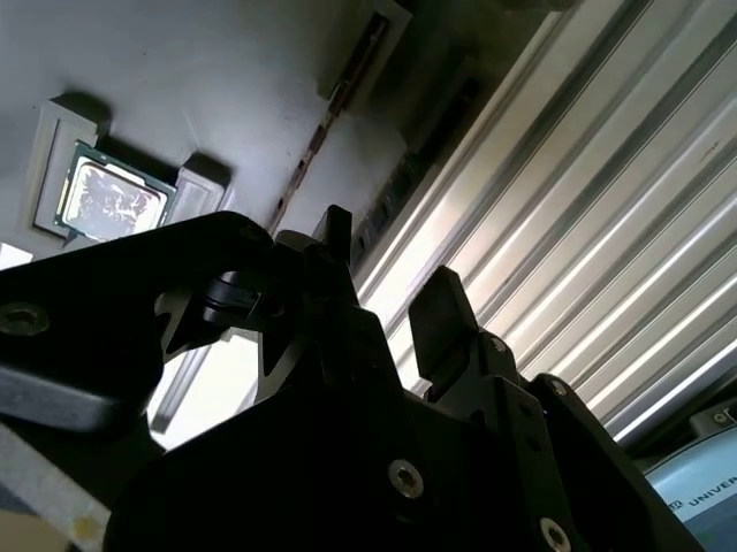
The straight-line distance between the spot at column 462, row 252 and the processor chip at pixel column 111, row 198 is 0.148 m.
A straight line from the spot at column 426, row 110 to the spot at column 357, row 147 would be 0.030 m long.
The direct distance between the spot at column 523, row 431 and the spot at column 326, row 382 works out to 0.037 m.
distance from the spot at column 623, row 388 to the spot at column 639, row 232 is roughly 0.105 m
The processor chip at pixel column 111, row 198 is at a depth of 0.170 m.
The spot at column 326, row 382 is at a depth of 0.080 m.
